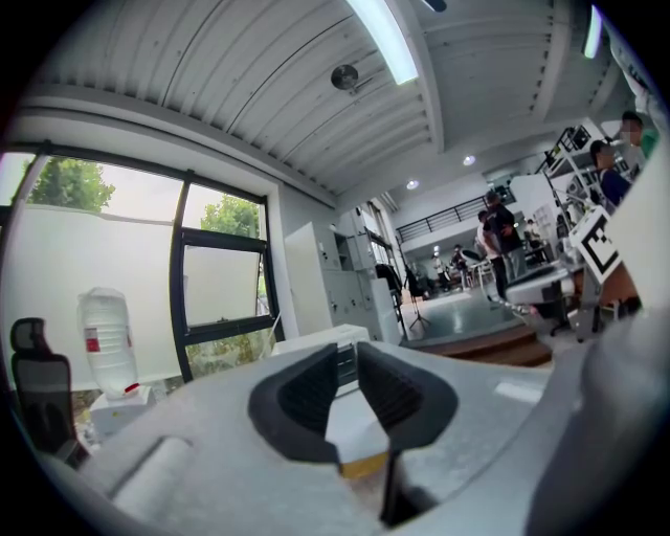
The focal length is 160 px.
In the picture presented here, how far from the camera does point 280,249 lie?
1.520 meters

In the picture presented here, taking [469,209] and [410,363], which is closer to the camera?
[410,363]

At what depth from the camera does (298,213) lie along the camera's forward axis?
183.6cm

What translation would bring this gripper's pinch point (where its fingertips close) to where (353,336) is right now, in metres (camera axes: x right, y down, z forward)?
(0.035, 0.244, 0.528)

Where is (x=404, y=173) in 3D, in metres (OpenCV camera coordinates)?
(0.842, -1.285, 1.920)

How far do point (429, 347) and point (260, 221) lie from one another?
2561 millimetres

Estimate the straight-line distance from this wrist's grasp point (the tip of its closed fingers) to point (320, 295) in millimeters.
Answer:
1134

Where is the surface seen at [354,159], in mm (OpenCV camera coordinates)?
(145, -1411, 1857)

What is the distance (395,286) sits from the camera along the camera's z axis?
10.815ft

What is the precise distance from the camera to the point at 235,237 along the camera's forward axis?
53.38 inches

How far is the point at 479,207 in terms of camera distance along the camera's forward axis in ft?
16.409

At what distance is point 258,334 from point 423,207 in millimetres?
6709

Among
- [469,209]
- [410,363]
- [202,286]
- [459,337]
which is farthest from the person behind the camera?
[469,209]

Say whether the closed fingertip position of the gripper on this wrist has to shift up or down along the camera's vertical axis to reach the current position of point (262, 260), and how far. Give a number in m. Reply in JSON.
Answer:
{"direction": "up", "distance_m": 0.121}

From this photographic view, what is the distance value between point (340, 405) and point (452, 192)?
7705mm

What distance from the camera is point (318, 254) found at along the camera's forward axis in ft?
4.149

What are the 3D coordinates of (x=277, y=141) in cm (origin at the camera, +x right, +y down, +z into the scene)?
(-69.3, -132.6, 135.7)

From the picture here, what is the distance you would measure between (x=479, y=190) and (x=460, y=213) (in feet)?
4.614

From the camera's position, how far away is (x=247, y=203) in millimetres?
1594

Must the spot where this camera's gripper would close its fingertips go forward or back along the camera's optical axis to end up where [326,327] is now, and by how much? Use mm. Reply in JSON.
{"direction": "forward", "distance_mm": 1065}

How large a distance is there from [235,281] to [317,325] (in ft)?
3.038

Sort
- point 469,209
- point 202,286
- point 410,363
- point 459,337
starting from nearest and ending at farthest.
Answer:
1. point 410,363
2. point 202,286
3. point 459,337
4. point 469,209

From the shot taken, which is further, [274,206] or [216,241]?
[274,206]

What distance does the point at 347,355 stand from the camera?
0.637 m

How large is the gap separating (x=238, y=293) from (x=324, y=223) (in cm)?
145.0

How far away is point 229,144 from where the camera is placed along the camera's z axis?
1.059 meters

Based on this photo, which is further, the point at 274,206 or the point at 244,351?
the point at 274,206
